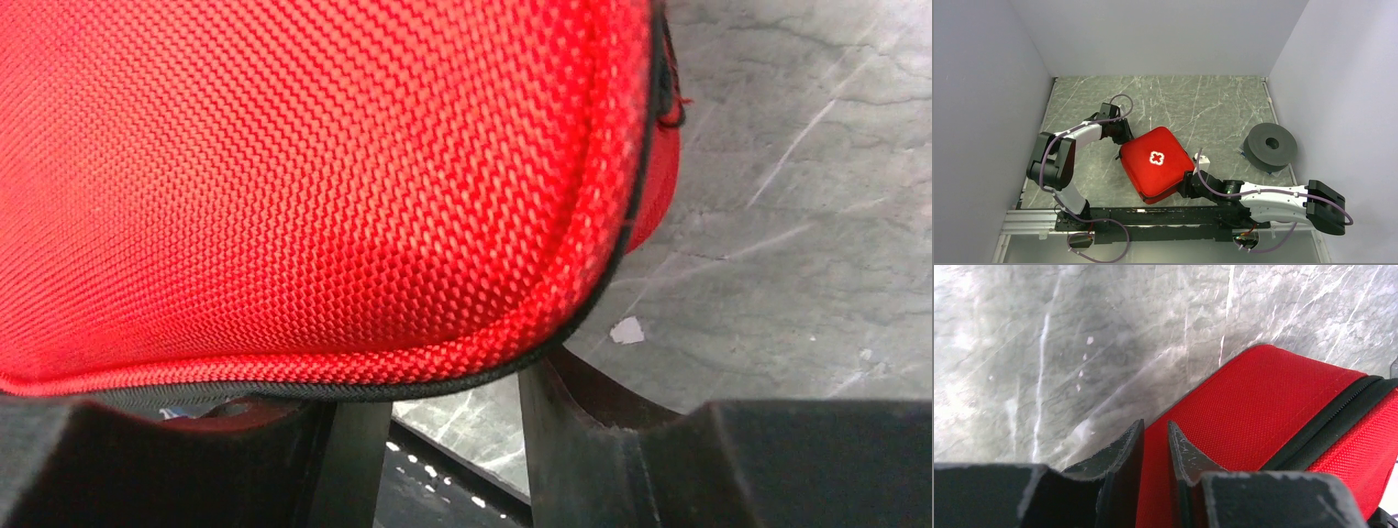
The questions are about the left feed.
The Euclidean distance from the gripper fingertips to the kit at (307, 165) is 0.089m.
